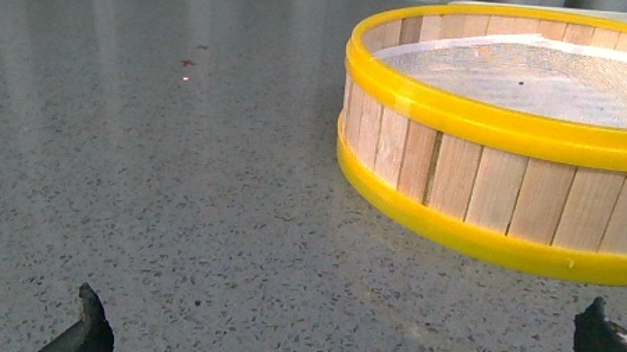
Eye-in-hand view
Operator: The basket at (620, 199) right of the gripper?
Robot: Yep.
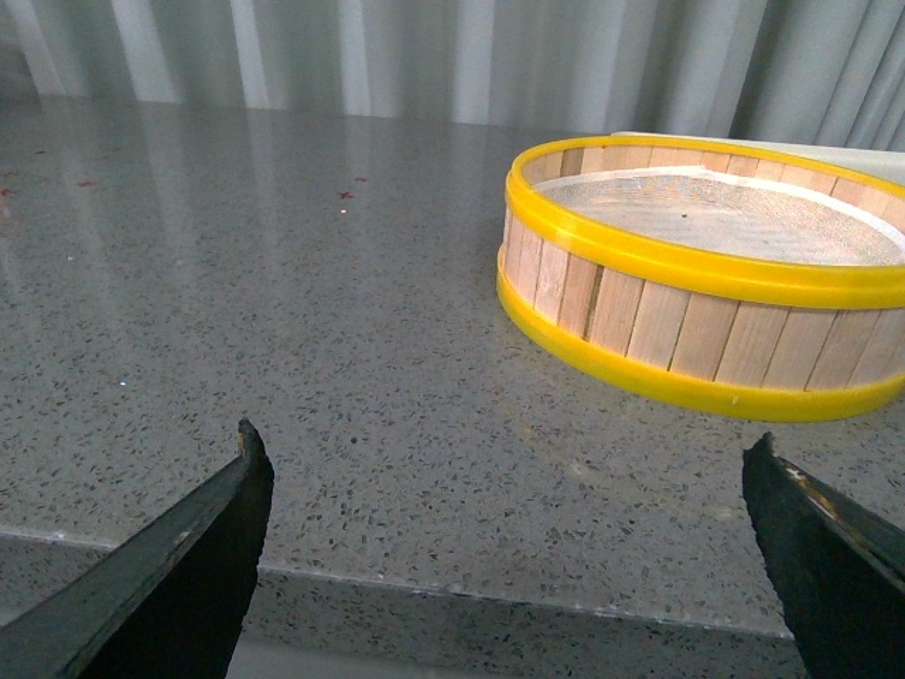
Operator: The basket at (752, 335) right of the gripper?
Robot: Yep.
